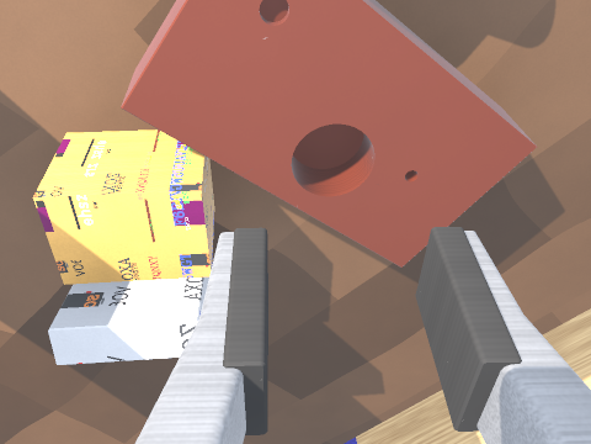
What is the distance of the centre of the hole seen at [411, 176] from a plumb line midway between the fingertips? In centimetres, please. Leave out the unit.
4
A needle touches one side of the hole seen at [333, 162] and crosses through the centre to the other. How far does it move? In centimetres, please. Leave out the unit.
3
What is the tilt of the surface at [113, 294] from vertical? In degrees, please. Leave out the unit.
13
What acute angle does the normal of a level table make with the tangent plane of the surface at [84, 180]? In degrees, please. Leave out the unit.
0
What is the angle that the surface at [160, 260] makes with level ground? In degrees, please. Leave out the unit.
0
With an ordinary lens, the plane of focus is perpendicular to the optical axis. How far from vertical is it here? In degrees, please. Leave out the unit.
52
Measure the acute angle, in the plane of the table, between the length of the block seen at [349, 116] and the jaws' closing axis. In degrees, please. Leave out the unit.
36
